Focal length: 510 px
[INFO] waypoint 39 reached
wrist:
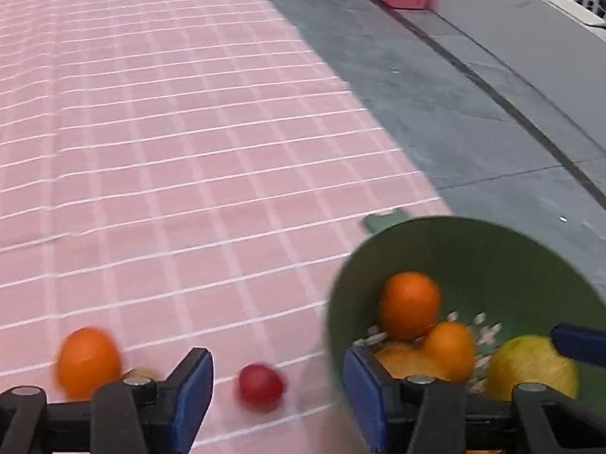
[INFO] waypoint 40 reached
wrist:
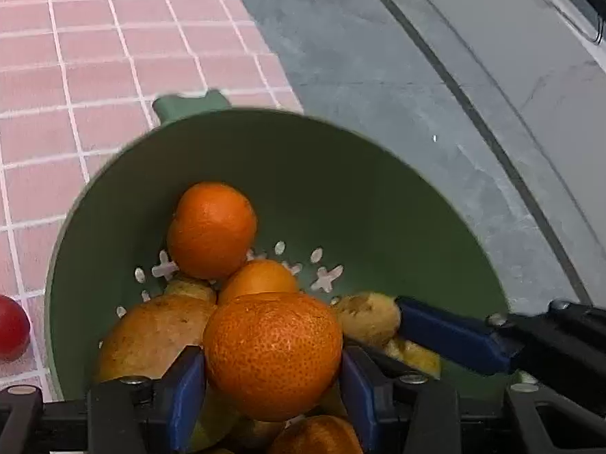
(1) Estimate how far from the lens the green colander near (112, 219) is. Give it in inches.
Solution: 7.7 inches
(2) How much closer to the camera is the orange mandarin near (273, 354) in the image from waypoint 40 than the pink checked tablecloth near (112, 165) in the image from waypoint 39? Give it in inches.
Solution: 12.9 inches
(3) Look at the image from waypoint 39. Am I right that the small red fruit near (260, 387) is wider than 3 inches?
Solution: no
